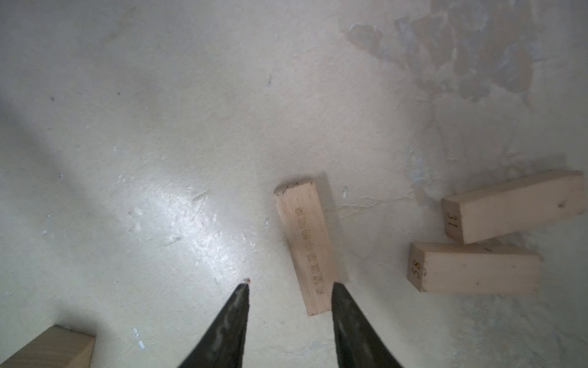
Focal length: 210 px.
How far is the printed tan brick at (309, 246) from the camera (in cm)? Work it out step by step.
Actual span: about 2.5 cm
Edge pixels: (290, 252), (330, 241)
Span in pixels = sqrt((330 - 290)^2 + (252 - 241)^2) = 41 px
Distance = focal length * actual span / span in pixels = 210 * 2.5 / 41 = 12.8 cm
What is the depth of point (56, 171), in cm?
12.7
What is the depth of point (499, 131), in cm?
13.0
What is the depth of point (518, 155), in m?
0.132
